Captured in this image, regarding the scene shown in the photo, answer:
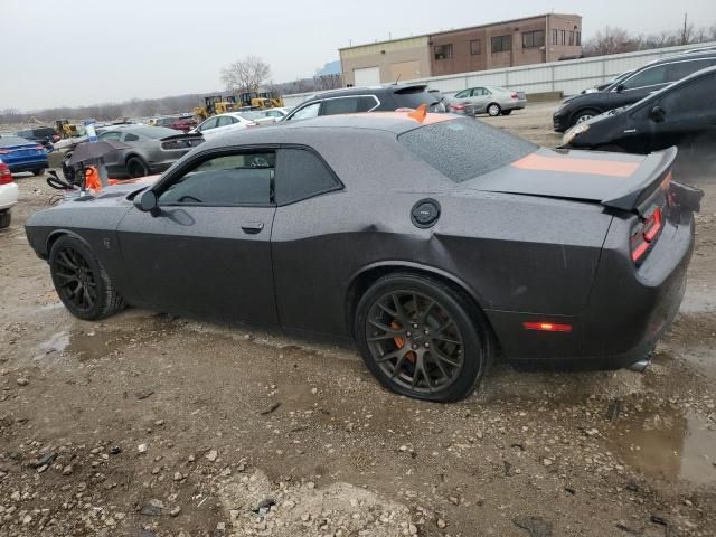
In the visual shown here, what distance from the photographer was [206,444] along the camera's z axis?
297 centimetres

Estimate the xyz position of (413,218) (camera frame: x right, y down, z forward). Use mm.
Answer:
(279, -251, 2848)

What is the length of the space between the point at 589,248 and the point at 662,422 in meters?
1.05

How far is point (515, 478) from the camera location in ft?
8.23

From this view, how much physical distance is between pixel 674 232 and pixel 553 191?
73 centimetres

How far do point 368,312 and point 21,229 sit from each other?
8.37 metres

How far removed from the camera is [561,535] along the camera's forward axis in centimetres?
218

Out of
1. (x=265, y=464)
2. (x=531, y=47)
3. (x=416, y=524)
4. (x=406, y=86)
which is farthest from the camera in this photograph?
(x=531, y=47)

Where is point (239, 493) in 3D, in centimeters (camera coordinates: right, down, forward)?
(-54, 103, 258)

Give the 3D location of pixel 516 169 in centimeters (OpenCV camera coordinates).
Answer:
(90, -56, 321)

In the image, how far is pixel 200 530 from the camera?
7.88 ft

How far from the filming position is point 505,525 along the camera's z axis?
226 centimetres

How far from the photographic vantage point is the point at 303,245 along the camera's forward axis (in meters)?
3.22

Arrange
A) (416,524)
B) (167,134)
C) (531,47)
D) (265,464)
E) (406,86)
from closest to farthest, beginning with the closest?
1. (416,524)
2. (265,464)
3. (406,86)
4. (167,134)
5. (531,47)

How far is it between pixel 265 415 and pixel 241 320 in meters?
0.80

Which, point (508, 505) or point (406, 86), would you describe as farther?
point (406, 86)

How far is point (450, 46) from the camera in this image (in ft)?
205

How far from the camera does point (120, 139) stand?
46.1ft

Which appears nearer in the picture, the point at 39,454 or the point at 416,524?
the point at 416,524

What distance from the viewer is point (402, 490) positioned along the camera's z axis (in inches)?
98.3

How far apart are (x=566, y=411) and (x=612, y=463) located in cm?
43

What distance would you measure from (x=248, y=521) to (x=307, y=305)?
1.30m

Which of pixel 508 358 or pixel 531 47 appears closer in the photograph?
pixel 508 358
